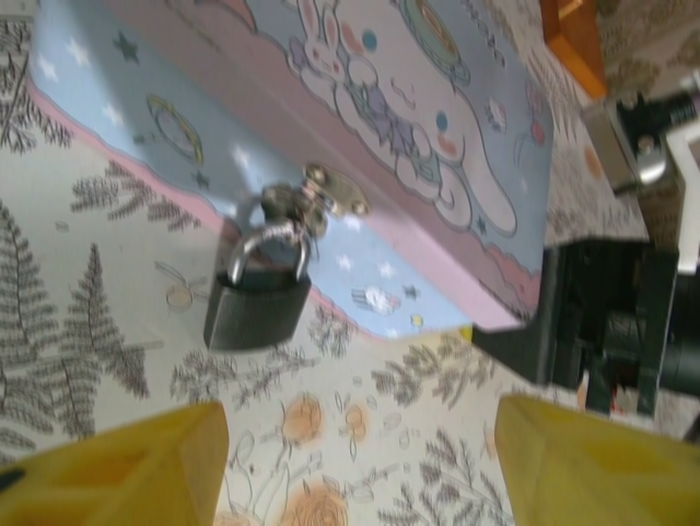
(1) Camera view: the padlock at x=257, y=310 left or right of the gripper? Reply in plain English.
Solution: I'd say left.
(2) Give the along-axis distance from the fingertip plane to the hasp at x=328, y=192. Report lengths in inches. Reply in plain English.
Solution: Looks like 1.7 inches.
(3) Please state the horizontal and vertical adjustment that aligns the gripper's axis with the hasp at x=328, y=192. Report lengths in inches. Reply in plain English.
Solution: The move is 0.3 inches to the left and 1.5 inches up.
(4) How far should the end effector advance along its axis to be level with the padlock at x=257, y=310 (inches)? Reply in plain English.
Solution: 1.8 inches more.
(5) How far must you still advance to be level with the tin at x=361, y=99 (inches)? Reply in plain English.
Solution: 2.2 inches more.
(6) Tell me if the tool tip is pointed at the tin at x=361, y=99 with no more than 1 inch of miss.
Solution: nope
